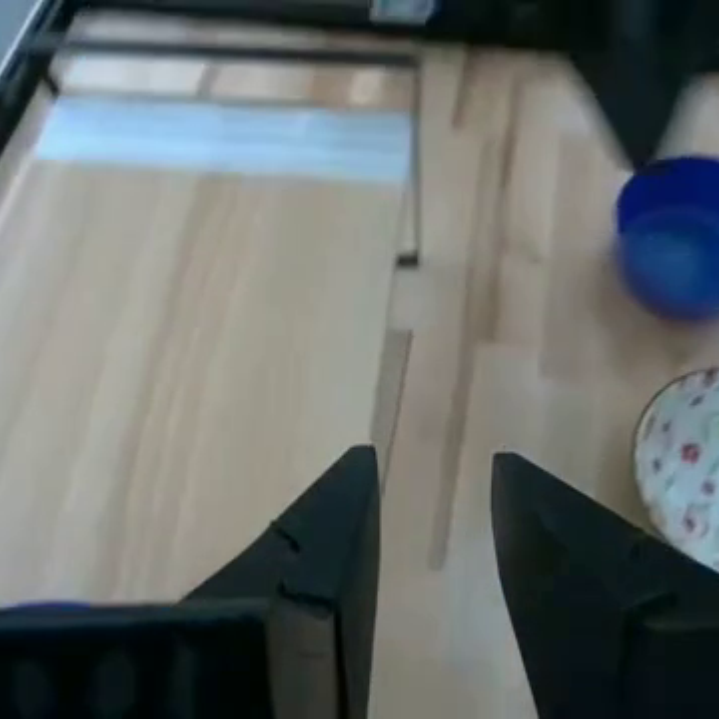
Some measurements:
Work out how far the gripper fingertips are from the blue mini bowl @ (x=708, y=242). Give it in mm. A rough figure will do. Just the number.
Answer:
434
